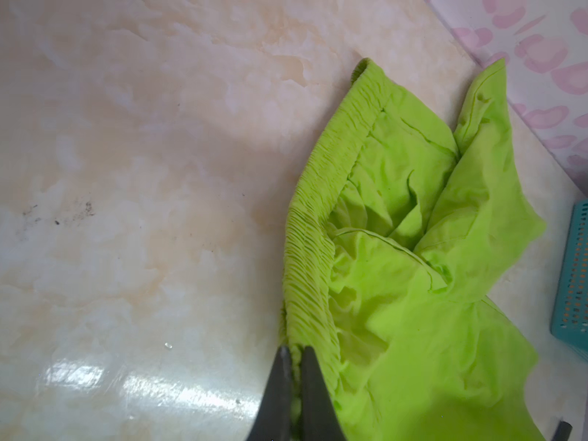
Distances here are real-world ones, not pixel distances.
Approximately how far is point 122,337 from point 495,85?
1.814ft

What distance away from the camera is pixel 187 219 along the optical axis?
0.714 feet

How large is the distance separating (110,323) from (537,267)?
65.5cm

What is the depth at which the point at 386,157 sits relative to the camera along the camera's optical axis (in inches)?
11.96

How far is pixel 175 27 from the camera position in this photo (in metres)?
0.22

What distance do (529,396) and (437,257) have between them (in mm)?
387

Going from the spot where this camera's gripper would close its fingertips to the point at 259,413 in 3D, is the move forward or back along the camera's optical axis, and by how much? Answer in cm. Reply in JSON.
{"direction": "back", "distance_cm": 3.0}

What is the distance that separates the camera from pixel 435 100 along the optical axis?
356 mm

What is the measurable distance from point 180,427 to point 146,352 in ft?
0.23

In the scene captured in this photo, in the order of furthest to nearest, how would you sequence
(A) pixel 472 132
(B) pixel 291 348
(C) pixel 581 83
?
(C) pixel 581 83
(A) pixel 472 132
(B) pixel 291 348

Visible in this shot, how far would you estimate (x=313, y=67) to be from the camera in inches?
10.80

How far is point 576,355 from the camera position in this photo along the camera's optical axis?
1.692 ft

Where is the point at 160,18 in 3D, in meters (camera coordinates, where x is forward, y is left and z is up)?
(0.214, 0.115, 0.164)

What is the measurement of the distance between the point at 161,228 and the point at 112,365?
0.10 meters

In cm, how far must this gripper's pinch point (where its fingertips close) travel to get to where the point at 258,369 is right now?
17.1

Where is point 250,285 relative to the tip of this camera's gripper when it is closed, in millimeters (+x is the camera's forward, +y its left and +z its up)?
(144, 41, -8)

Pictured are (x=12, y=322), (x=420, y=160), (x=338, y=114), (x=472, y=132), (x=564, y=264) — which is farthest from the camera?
(x=564, y=264)

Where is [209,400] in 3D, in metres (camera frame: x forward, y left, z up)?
(0.220, 0.075, -0.150)

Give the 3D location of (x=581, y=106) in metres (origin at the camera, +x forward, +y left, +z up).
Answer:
(0.429, -0.503, 0.187)

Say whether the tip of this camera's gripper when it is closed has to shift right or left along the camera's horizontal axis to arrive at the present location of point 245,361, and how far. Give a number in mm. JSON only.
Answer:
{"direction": "left", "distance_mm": 45}

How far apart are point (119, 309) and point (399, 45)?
1.384 ft

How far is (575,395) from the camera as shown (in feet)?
1.66

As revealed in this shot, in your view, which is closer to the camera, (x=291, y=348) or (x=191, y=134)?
(x=291, y=348)

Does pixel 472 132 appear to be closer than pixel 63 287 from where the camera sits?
No

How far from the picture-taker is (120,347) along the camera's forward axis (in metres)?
0.20

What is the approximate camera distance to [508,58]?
410 millimetres

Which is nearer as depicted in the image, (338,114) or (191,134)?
(191,134)
